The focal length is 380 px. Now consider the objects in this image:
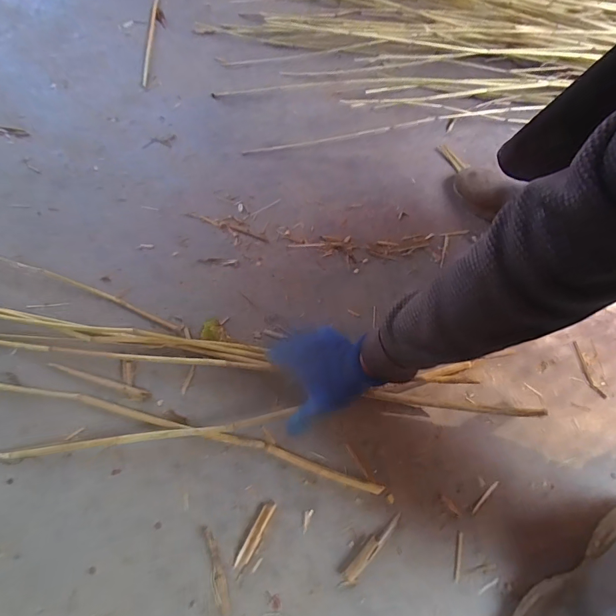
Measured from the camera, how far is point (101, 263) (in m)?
0.70

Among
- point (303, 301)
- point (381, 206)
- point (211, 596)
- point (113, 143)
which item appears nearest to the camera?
point (211, 596)

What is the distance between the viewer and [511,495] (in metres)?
0.54

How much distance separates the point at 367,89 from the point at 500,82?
0.26 metres

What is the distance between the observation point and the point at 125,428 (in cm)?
57.9

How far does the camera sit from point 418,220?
0.71 m

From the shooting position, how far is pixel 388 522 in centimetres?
52.3

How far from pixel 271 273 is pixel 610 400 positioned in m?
0.57

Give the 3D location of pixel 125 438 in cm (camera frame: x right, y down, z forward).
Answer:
(-26.2, 18.7, 55.3)

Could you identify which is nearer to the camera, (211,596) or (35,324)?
(211,596)

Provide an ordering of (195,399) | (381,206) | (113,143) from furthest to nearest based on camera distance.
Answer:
(113,143)
(381,206)
(195,399)

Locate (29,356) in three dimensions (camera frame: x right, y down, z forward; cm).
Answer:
(-44.8, 7.8, 61.9)

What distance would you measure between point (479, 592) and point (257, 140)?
84.0cm

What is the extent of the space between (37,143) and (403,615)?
1054 mm

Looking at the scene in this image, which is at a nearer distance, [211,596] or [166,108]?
[211,596]

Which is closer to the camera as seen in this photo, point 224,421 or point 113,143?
point 224,421

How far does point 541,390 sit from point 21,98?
3.921ft

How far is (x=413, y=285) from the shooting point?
25.69 inches

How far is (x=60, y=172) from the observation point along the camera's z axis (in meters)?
0.78

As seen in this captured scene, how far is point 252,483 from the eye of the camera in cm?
54.9

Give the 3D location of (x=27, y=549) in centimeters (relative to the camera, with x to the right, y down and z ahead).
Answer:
(-38.1, 32.7, 52.1)

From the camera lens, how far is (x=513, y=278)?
0.31 meters

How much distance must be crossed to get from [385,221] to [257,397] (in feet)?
1.28
